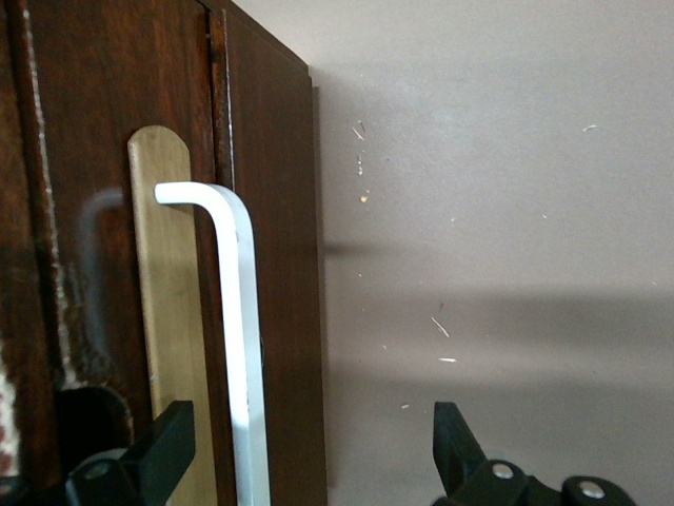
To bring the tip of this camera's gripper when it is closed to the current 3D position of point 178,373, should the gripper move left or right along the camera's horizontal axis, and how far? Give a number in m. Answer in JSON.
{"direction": "left", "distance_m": 0.051}

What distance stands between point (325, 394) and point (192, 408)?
172mm

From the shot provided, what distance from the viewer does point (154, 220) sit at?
143mm

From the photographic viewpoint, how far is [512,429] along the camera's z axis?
269 mm

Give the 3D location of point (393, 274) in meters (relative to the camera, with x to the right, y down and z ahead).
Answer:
(0.036, 0.012, 0.281)

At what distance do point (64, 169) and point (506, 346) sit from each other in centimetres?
25.2

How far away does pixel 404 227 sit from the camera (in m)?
0.275

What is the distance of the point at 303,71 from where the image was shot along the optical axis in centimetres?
26.7

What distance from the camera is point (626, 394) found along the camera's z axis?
0.803ft

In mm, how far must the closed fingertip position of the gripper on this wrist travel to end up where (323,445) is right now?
157

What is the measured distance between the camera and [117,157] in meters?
0.132

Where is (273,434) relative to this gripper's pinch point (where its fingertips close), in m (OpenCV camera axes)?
(-0.026, 0.034, 0.057)

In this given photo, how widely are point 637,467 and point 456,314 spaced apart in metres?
0.140

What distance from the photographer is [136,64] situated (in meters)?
0.139

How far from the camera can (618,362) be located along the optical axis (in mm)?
244

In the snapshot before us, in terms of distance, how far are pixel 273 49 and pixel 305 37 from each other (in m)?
0.071

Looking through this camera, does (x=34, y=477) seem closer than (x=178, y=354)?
Yes

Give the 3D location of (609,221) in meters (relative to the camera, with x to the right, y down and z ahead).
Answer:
(0.157, -0.021, 0.236)

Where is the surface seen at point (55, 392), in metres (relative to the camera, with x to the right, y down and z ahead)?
(-0.080, 0.038, 0.113)

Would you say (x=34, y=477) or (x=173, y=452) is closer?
(x=34, y=477)

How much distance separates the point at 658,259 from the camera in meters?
0.231

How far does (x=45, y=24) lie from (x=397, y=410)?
0.916 ft

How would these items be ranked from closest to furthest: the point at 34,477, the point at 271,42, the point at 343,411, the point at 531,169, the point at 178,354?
the point at 34,477 < the point at 178,354 < the point at 271,42 < the point at 531,169 < the point at 343,411

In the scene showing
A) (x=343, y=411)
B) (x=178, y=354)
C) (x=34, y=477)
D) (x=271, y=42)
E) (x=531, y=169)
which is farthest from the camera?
(x=343, y=411)

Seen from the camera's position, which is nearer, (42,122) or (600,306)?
(42,122)

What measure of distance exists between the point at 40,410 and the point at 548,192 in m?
0.260

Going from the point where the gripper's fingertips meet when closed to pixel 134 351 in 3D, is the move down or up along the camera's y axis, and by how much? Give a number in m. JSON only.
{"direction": "up", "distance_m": 0.030}
